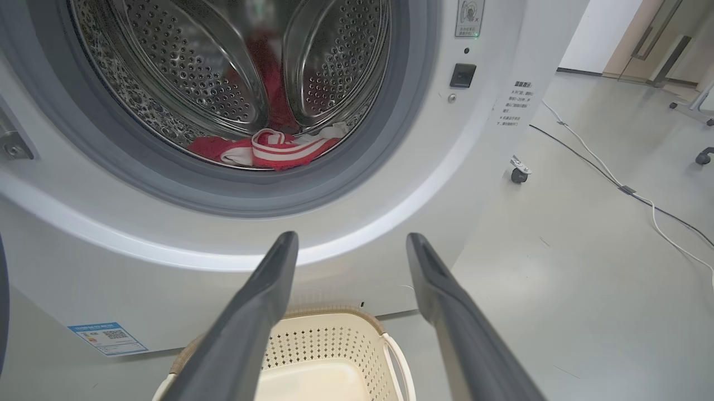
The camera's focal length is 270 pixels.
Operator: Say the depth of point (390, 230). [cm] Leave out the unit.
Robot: 35.0
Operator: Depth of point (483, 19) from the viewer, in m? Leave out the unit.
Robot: 0.221
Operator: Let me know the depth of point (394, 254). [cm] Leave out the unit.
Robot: 39.0
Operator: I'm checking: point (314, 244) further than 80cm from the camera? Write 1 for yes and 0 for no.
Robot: 0
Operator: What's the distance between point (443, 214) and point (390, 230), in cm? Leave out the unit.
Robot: 7.4
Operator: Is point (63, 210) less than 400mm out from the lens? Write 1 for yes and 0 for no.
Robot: 1
